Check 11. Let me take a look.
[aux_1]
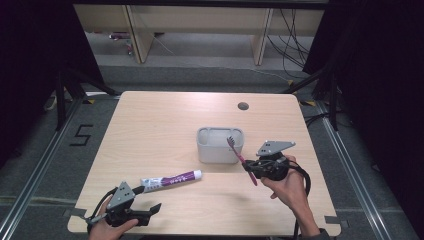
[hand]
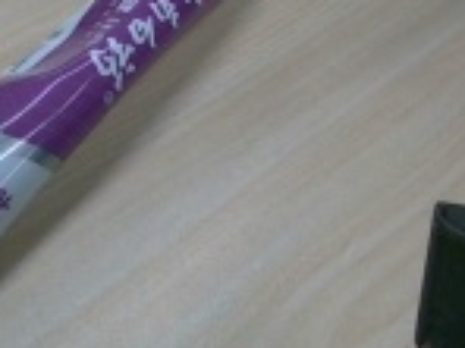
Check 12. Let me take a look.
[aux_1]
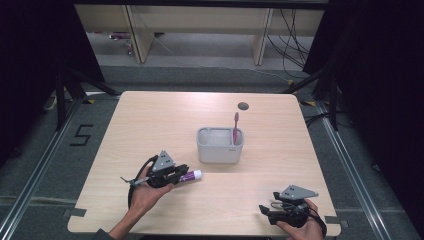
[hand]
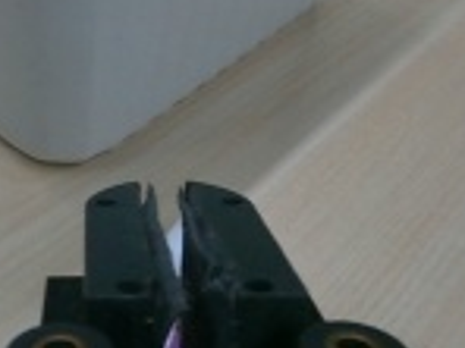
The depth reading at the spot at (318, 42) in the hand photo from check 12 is 26 centimeters.
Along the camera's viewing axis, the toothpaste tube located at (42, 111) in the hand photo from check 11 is 15 centimeters out.
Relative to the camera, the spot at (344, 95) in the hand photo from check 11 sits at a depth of 22 centimeters.
